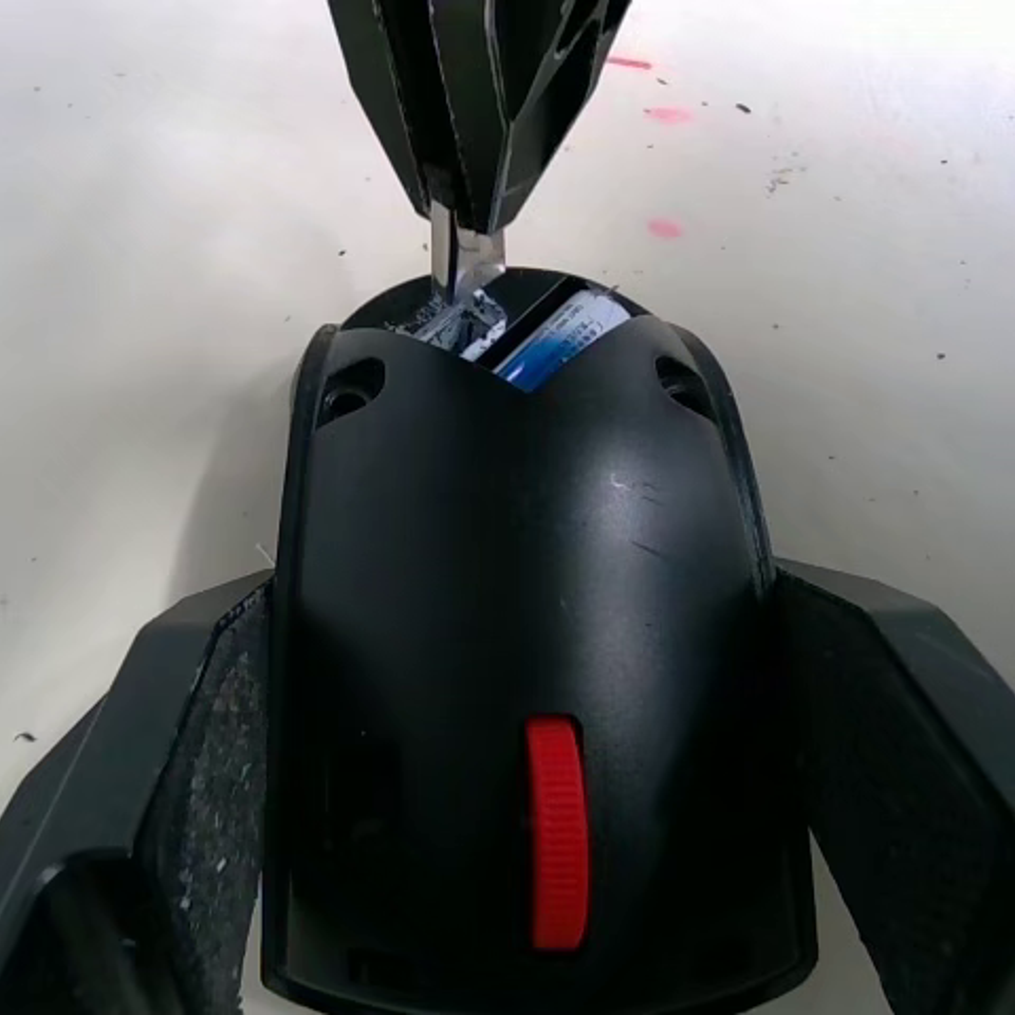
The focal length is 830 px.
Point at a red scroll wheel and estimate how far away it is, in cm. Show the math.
Position in the image: (552, 832)
Edge pixels: (557, 717), (562, 949)
Span in the image = √((562 − 557)² + (949 − 717)²) = 232 px
Physical span ≈ 2.0 cm
Depth = focal length × physical span / span in the image = 830 × 2.0 / 232 = 7.2 cm
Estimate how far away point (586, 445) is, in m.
0.098
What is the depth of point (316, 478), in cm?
10.1
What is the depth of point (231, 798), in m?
0.071
